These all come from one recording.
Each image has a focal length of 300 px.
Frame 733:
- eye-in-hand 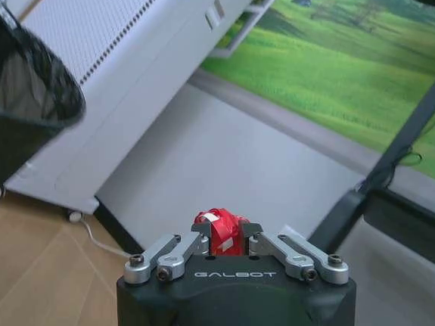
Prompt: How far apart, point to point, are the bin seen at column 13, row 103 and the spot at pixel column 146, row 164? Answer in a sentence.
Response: The distance of the bin seen at column 13, row 103 from the spot at pixel column 146, row 164 is about 0.75m.

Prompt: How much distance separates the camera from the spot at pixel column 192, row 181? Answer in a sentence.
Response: The spot at pixel column 192, row 181 appears at a camera distance of 1.11m.

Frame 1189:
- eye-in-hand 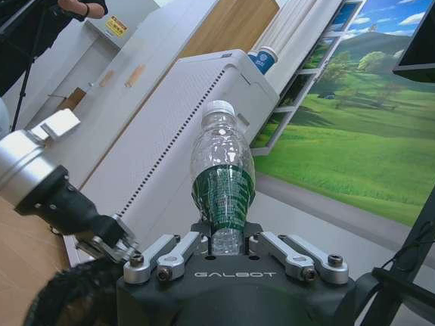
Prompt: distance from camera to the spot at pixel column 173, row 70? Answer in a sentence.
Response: In camera coordinates, the spot at pixel column 173, row 70 has a depth of 1.48m.

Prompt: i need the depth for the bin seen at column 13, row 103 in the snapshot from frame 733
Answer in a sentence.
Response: Along the camera's viewing axis, the bin seen at column 13, row 103 in the snapshot from frame 733 is 0.48m out.

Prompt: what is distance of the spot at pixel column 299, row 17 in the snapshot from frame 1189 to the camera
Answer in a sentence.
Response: The camera is separated from the spot at pixel column 299, row 17 in the snapshot from frame 1189 by 1.68m.

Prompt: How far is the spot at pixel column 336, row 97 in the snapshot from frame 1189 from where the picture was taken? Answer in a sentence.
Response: The distance between the lens and the spot at pixel column 336, row 97 in the snapshot from frame 1189 is 1.34m.

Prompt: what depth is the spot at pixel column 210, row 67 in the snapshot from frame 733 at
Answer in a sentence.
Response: The distance from the camera to the spot at pixel column 210, row 67 in the snapshot from frame 733 is 1.29m.

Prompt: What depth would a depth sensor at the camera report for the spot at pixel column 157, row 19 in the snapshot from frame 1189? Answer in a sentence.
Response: The spot at pixel column 157, row 19 in the snapshot from frame 1189 lies at roughly 2.41m from the camera.

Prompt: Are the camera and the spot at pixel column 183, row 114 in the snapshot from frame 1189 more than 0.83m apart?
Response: Yes

